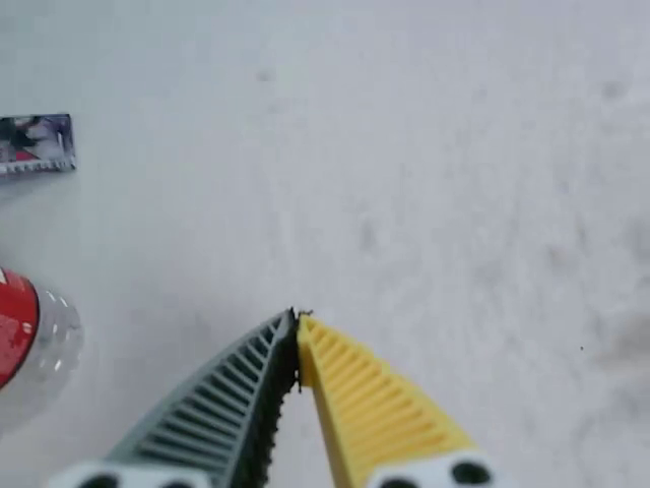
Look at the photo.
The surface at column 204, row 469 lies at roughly 8cm from the camera.
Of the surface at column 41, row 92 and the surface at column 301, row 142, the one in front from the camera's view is the surface at column 301, row 142.
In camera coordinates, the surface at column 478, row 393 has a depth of 19cm.
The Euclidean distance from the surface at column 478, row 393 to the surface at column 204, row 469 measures 14cm.
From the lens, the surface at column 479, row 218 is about 22cm away.
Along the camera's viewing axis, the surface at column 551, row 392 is 19cm out.
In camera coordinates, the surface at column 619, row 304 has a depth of 19cm.
